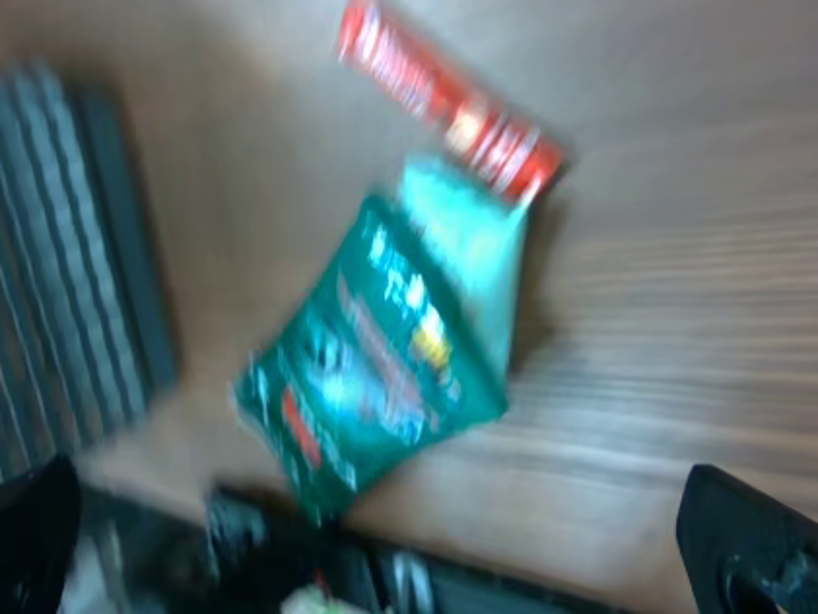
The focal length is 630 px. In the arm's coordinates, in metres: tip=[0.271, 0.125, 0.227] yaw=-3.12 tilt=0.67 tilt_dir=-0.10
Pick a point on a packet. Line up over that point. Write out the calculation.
Packet: pixel (374, 379)
Spot straight below the gripper: (727, 194)
Offset right in the image ≈ -0.165 m
Offset up in the image ≈ -0.133 m
Image right, in the arm's axes = (cos(yaw), sin(yaw)) = (cos(-3.12), sin(-3.12)) = (-1.000, -0.022)
Image up, in the arm's axes = (-sin(yaw), cos(yaw)) = (0.022, -1.000)
Move = offset right * image right + offset up * image up = -0.165 * (-1.000, -0.022) + (-0.133) * (0.022, -1.000) = (0.162, 0.137) m
Goal = tip + move = (0.271, 0.125) + (0.162, 0.137) = (0.433, 0.262) m
Length of the move = sqrt(0.162^2 + 0.137^2) = 0.212 m
Lined up already (within 0.02 m)? 0.212 >= 0.02, so no
